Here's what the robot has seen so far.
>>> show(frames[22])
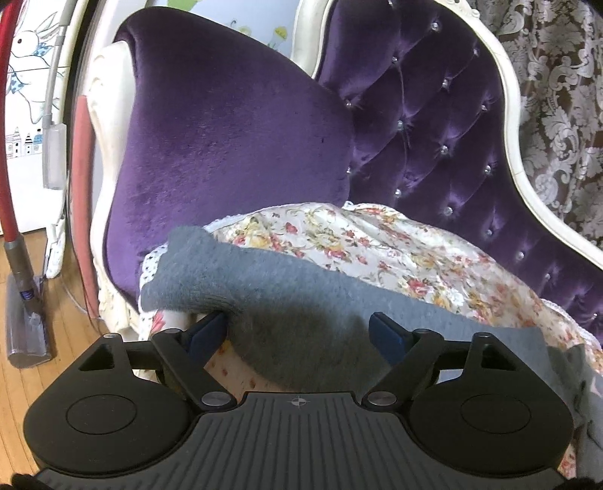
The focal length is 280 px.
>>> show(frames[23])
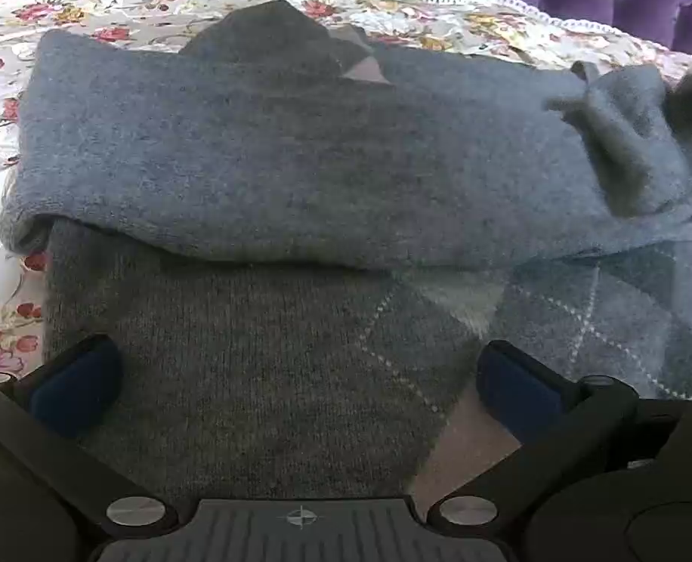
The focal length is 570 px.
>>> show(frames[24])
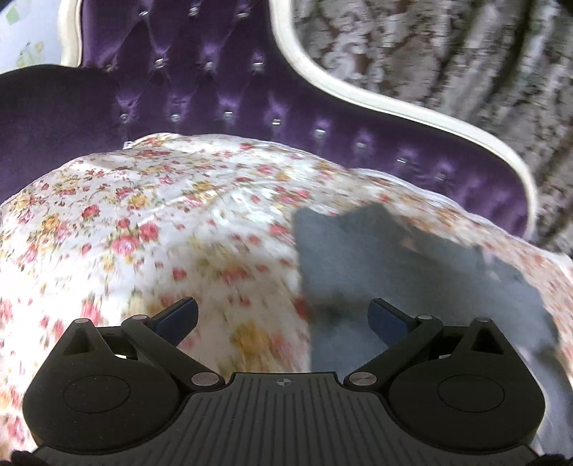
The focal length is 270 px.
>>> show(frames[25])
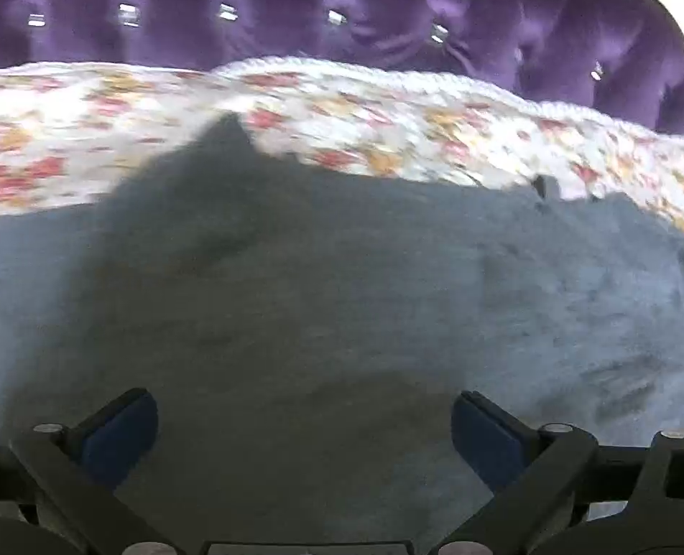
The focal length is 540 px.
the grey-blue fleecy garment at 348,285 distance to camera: 0.23 metres
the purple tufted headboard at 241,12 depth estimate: 0.42 metres
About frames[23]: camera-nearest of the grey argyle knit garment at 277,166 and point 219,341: point 219,341
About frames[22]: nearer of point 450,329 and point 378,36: point 450,329
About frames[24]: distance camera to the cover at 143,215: 0.25 metres
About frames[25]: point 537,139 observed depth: 0.39 metres
